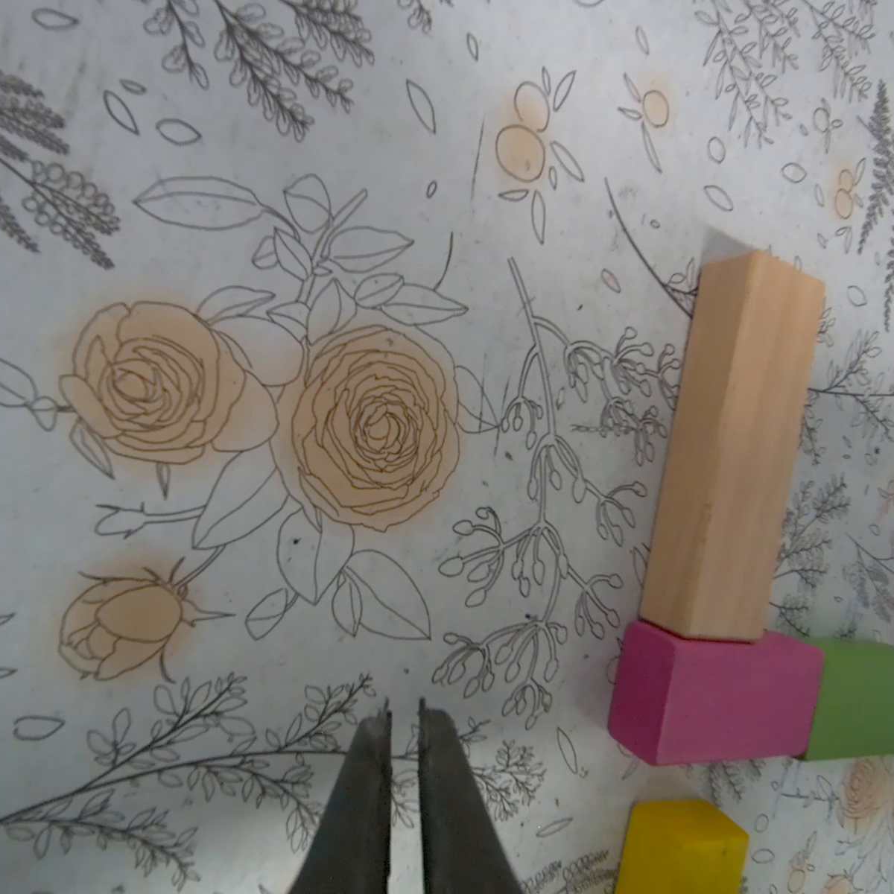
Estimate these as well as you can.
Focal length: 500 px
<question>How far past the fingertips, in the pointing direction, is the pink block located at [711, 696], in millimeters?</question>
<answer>About 21 mm.</answer>
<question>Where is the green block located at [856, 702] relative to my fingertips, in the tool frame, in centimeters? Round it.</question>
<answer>It's 14 cm to the right, 4 cm down and 4 cm forward in the gripper's frame.</answer>
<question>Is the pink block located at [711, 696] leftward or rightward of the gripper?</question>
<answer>Right, no doubt.</answer>
